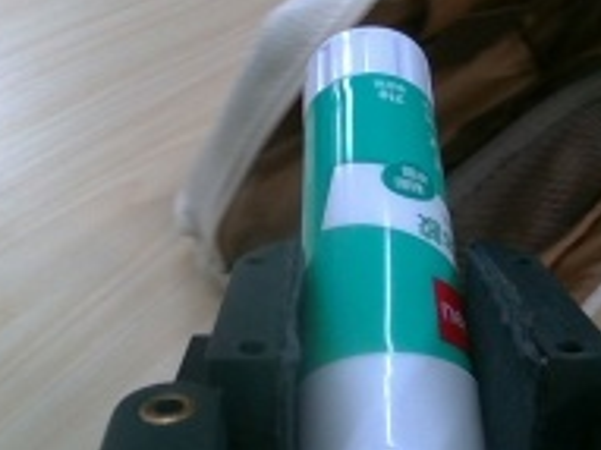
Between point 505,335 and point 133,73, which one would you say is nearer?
point 505,335

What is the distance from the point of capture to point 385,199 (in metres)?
0.11

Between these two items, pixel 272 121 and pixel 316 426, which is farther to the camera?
pixel 272 121

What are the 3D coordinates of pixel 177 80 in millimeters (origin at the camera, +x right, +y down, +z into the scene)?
(-59, -70, 337)

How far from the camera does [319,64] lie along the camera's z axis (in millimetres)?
153

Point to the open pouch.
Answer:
(501, 114)

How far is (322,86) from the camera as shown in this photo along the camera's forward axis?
0.473 feet

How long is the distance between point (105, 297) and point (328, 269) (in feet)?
0.53

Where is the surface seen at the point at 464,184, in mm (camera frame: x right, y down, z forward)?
(55, -13, 227)

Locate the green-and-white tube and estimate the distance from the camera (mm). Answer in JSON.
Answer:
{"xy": [382, 303], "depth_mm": 91}

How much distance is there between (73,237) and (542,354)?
217mm

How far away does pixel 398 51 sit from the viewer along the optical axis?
5.92 inches

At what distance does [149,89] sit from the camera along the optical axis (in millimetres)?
330

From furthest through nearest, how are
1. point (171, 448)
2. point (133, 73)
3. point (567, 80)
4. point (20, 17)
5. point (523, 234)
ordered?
point (20, 17) > point (133, 73) > point (567, 80) > point (523, 234) > point (171, 448)

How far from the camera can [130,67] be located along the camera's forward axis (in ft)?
1.12

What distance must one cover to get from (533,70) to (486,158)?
0.418 ft

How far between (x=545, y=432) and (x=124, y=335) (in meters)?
0.18

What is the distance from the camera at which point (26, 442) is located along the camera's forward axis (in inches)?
7.93

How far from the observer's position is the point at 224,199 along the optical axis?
0.20 meters
